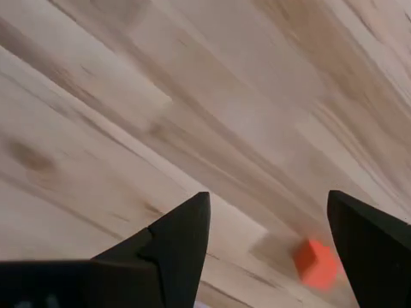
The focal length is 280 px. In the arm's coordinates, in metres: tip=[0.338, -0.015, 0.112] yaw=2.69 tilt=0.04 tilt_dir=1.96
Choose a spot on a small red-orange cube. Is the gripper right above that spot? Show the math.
Small red-orange cube: pixel (317, 262)
Spot straight below the gripper: (255, 120)
Error right in the image ≈ 0.057 m
Error up in the image ≈ -0.126 m
Image right, in the arm's axes = (cos(yaw), sin(yaw)) = (cos(2.69), sin(2.69)) = (-0.900, 0.436)
Image up, in the arm's axes = (-sin(yaw), cos(yaw)) = (-0.436, -0.900)
Move = error right × image right + error up × image up = 0.057 × (-0.900, 0.436) + (-0.126) × (-0.436, -0.900) = (0.004, 0.138) m
Target = tip + move = (0.338, -0.015) + (0.004, 0.138) = (0.342, 0.123) m
Length of the move = √(0.004² + 0.138²) = 0.138 m
Lined up (within 0.02 m)? 0.138 ≥ 0.02, so no
